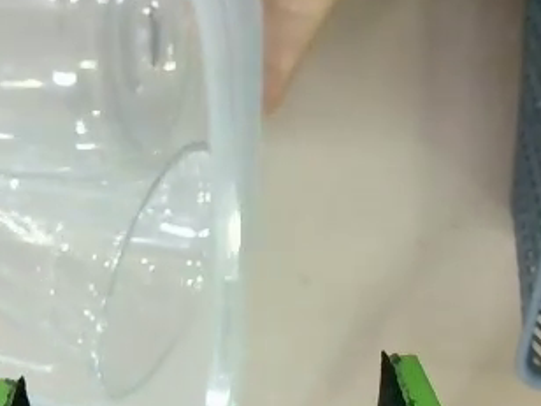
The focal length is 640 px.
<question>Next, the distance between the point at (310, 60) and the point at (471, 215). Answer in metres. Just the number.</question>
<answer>0.146</answer>
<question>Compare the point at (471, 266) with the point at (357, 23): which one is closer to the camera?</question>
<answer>point at (357, 23)</answer>
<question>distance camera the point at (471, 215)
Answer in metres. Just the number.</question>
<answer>0.403</answer>
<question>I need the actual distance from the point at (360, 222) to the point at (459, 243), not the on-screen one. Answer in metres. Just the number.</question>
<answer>0.069</answer>
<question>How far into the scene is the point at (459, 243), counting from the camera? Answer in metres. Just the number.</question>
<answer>0.417</answer>
